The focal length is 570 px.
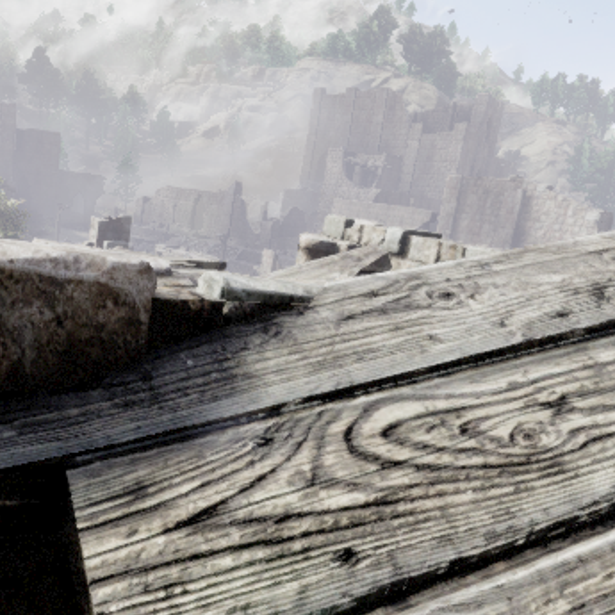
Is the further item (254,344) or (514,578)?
(254,344)

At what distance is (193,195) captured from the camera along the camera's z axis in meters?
62.5

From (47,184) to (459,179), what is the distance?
4883cm

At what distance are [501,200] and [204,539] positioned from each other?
43172mm

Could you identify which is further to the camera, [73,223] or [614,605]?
[73,223]

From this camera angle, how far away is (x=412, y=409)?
171 cm

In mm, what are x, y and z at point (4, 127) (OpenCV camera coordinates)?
(-31702, -18883, 55154)

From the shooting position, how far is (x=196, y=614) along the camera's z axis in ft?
3.52

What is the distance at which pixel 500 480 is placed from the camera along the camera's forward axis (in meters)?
1.51

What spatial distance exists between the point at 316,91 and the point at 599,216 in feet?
157

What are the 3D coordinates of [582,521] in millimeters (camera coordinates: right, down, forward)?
(608, 489, 1430)

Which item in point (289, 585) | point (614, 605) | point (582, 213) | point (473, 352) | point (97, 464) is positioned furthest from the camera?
point (582, 213)

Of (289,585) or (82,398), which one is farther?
(82,398)

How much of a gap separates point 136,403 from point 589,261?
2.03 meters

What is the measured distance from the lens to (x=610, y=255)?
2.72 meters

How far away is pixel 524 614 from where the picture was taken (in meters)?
1.20

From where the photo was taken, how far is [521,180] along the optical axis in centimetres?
4054

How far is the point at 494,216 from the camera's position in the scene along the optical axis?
138 ft

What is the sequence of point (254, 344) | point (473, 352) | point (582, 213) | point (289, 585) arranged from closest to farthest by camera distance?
1. point (289, 585)
2. point (254, 344)
3. point (473, 352)
4. point (582, 213)

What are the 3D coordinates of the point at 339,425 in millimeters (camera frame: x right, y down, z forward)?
(76, 324, 1609)

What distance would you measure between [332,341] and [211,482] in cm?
70

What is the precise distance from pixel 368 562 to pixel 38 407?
0.95m

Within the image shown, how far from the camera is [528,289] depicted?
2.37 meters
